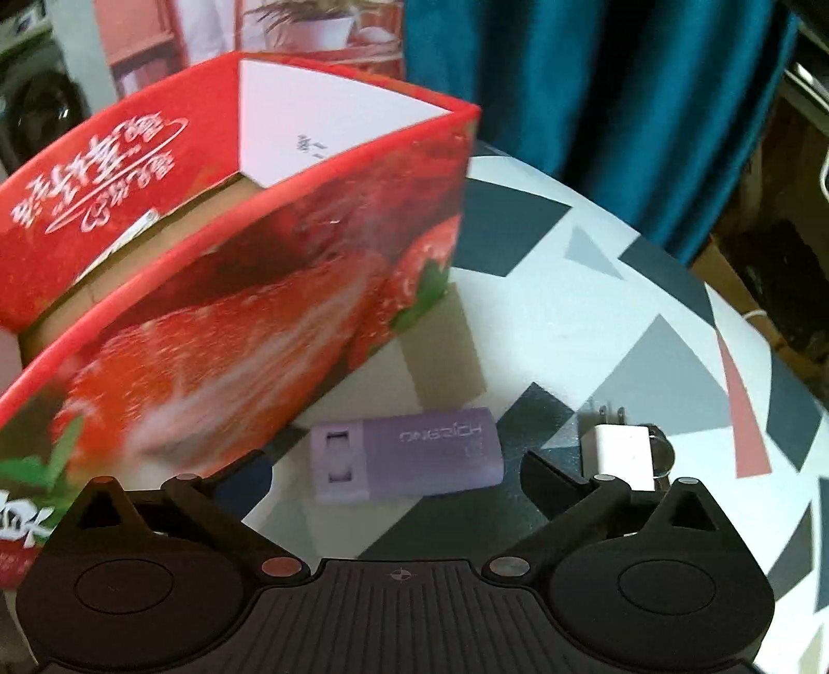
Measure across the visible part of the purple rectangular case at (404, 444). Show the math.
Actual size ≈ 3.9 cm
Opposite edges: (402, 416), (410, 495)
Size in the image = √((410 - 402)² + (495 - 416)²) = 79 px
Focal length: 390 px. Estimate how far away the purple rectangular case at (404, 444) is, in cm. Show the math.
Distance from the camera = focal length × actual size / size in the image = 390 × 3.9 / 79 = 19.3 cm
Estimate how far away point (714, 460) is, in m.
0.189
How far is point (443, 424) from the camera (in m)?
0.188
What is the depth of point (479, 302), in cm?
25.0
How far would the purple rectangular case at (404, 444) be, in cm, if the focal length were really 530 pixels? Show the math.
Distance from the camera = focal length × actual size / size in the image = 530 × 3.9 / 79 = 26.2 cm
